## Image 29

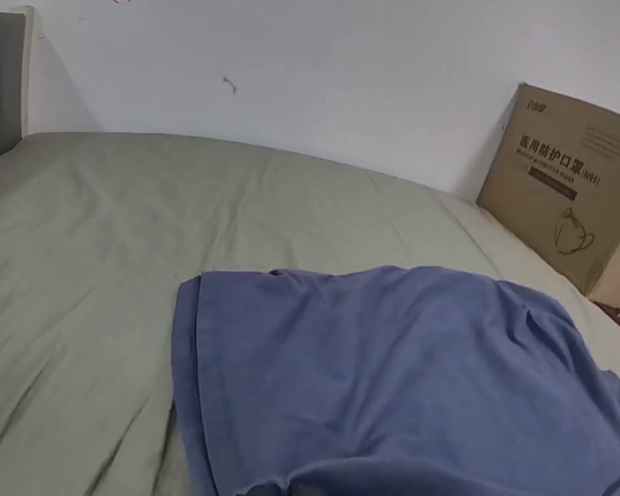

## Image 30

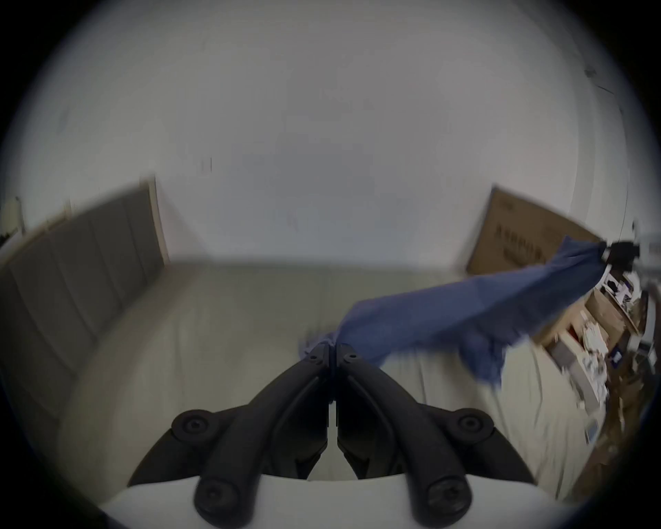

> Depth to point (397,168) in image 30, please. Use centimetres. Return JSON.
{"value_cm": 64.3}
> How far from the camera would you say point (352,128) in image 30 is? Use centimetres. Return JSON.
{"value_cm": 55.4}
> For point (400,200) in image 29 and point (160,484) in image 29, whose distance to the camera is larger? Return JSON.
{"value": "point (400,200) in image 29"}
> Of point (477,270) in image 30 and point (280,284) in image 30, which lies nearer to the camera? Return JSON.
{"value": "point (280,284) in image 30"}
